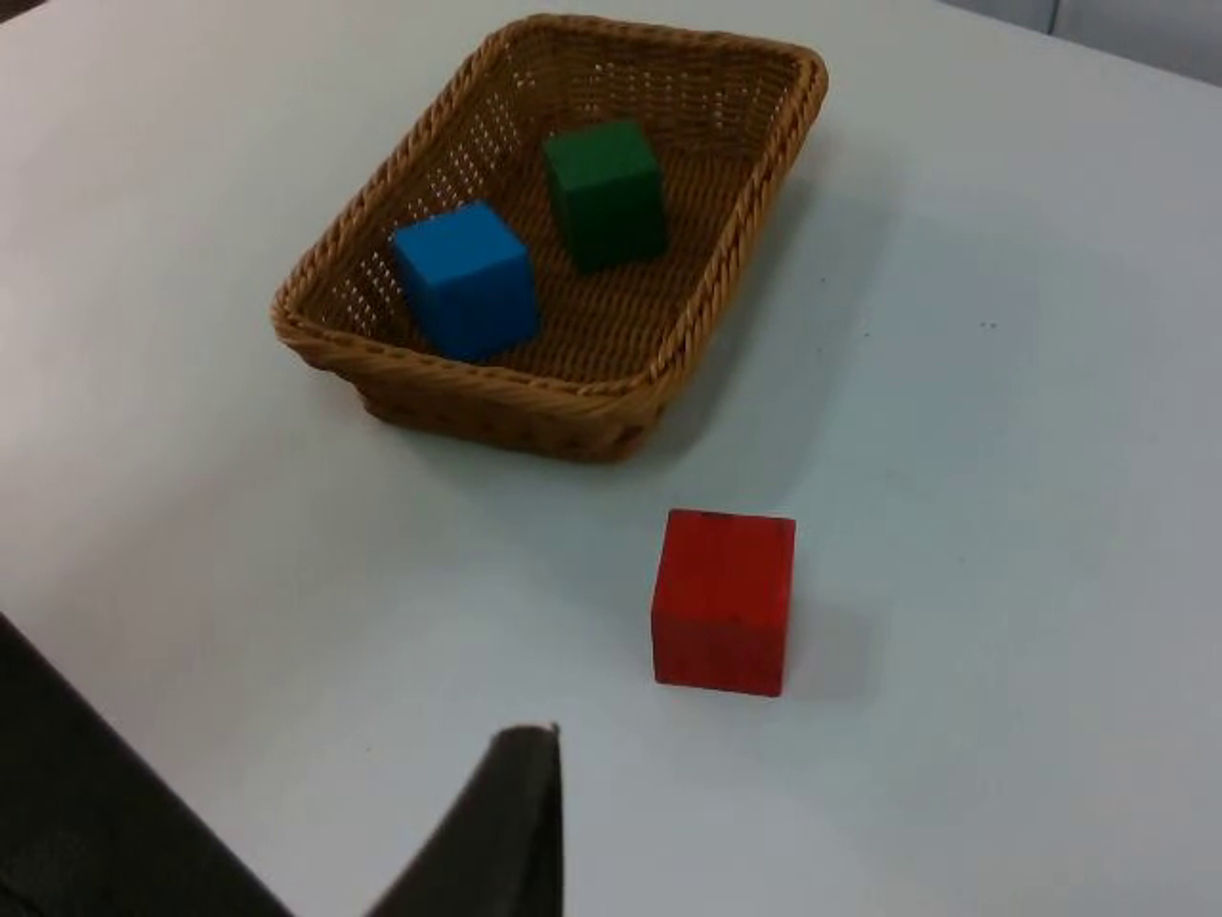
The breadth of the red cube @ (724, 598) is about 4.9 cm.
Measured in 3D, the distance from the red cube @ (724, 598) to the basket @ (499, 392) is 13.0 cm.
